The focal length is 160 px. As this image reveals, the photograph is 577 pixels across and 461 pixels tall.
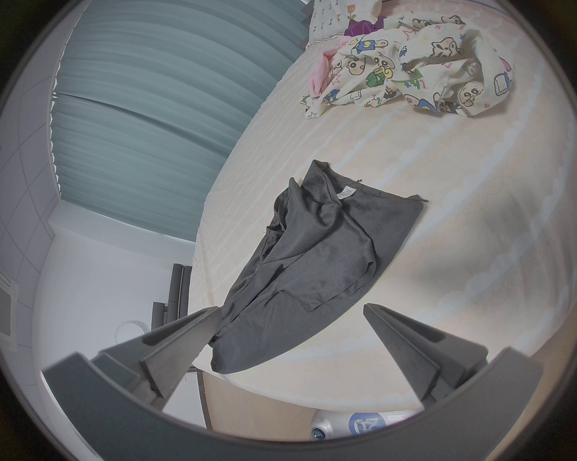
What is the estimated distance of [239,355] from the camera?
0.936 feet

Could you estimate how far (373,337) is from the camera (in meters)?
0.13

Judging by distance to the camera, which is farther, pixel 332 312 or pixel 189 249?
pixel 189 249

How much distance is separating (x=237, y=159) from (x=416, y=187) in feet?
3.03

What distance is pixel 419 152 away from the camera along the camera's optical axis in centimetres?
13.9

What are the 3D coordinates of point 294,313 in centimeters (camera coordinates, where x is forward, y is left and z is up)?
(21.7, -1.0, -12.5)

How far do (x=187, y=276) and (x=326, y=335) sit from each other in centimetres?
253.3

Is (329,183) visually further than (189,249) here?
No

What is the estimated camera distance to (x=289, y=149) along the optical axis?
0.38 metres

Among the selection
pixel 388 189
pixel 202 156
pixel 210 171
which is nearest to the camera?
pixel 388 189

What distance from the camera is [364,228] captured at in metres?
0.17

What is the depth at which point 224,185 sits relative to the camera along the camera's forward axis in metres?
0.91

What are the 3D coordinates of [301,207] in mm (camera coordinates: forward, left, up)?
(224, -20, 33)

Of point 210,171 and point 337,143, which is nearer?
point 337,143

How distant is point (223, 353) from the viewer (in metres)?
0.34

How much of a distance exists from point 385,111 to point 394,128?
4.7cm

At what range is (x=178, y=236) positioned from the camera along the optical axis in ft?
7.41

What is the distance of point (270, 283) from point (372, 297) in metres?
0.18

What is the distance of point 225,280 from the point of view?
0.47m

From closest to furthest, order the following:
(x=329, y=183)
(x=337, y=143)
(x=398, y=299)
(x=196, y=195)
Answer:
(x=398, y=299), (x=329, y=183), (x=337, y=143), (x=196, y=195)

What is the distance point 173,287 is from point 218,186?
177.5cm

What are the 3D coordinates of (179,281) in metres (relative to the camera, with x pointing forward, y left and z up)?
(1.961, 1.604, -0.748)

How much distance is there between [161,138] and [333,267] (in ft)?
6.17
